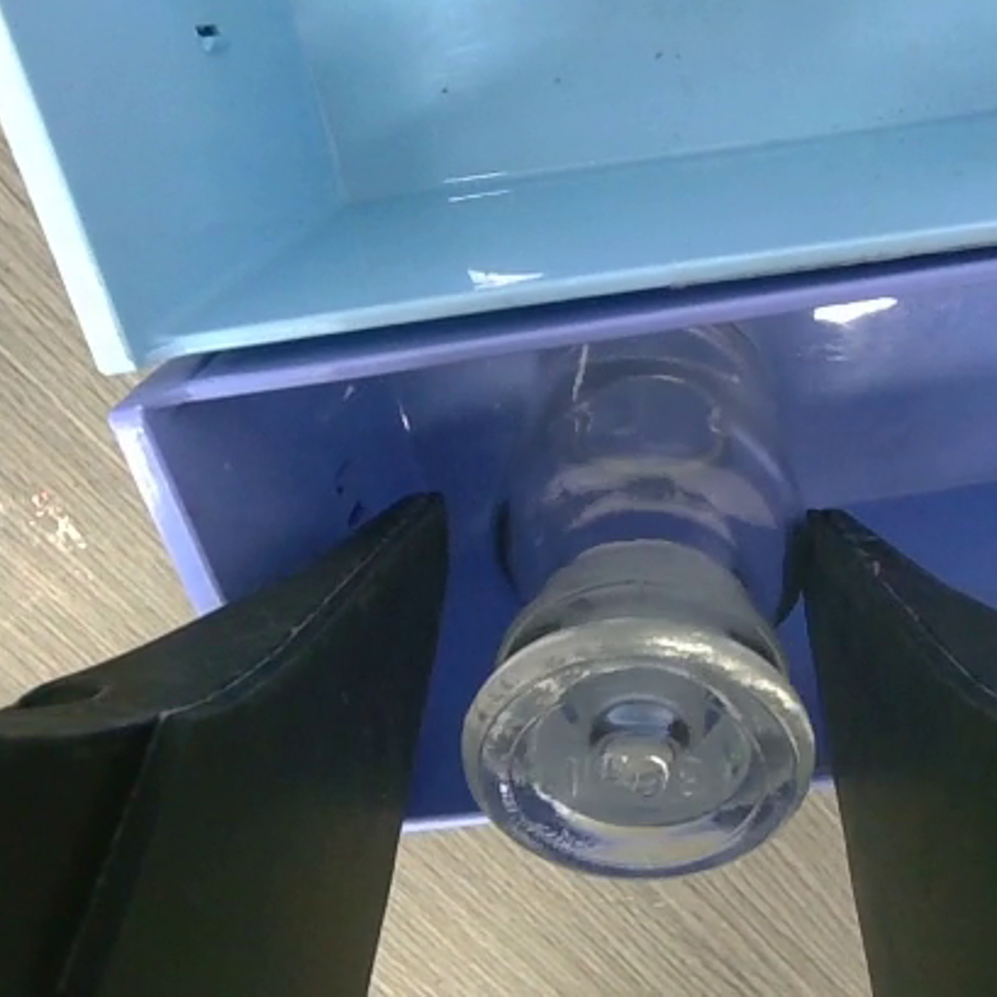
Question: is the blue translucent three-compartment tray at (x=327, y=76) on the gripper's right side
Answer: no

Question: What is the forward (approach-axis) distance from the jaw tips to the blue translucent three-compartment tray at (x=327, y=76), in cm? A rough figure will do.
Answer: 7 centimeters

